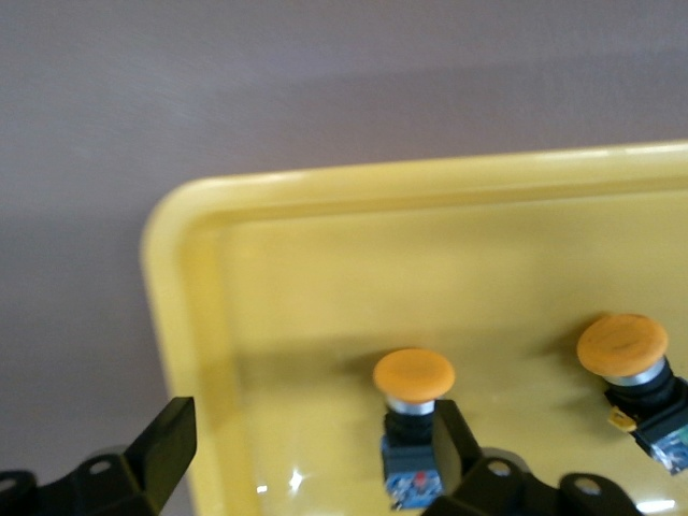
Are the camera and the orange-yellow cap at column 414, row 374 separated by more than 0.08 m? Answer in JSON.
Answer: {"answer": true}
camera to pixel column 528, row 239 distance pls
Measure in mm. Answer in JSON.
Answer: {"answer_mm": 207}
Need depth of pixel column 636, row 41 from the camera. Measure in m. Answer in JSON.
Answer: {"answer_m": 0.185}
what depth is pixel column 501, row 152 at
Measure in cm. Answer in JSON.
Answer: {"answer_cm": 19.7}
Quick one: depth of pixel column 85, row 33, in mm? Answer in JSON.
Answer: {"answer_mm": 186}
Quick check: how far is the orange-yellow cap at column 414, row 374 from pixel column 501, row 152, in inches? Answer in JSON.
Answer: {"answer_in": 4.5}
